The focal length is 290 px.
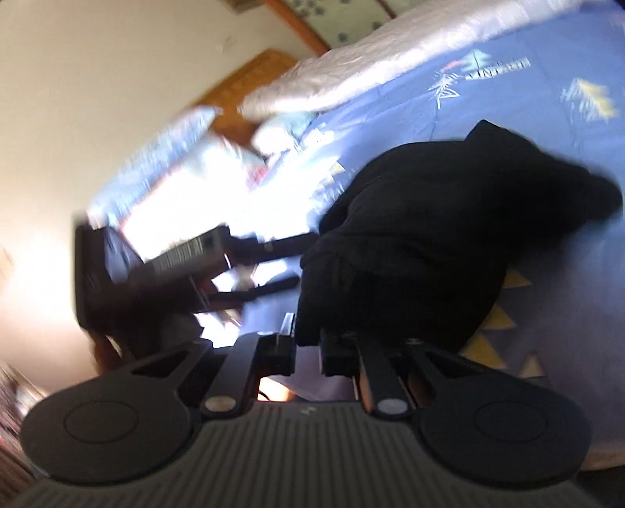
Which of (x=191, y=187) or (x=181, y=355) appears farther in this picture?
(x=191, y=187)

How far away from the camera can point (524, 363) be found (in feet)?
0.540

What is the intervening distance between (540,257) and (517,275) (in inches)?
1.12

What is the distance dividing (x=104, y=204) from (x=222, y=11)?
1.789m

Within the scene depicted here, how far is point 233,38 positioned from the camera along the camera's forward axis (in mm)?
1626

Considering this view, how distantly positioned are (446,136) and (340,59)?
1216mm

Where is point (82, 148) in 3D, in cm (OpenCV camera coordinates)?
(-120.4, -55.0, 109.7)

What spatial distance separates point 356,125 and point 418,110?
0.223 m

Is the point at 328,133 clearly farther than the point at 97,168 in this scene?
No

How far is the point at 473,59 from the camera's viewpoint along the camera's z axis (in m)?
0.522

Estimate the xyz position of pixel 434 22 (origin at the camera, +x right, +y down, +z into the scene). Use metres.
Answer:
(0.415, -0.793, 0.700)

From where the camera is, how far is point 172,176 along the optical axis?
989 millimetres

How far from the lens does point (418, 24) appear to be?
0.824 m

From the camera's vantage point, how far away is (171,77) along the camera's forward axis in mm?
1379

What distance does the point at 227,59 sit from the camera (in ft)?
5.262

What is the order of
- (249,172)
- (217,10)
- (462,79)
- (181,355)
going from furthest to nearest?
(217,10)
(249,172)
(462,79)
(181,355)

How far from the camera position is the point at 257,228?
2.432 ft

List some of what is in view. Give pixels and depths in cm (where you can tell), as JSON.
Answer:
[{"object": "pants", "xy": [430, 242]}, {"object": "wooden headboard", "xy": [250, 86], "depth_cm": 160.5}]
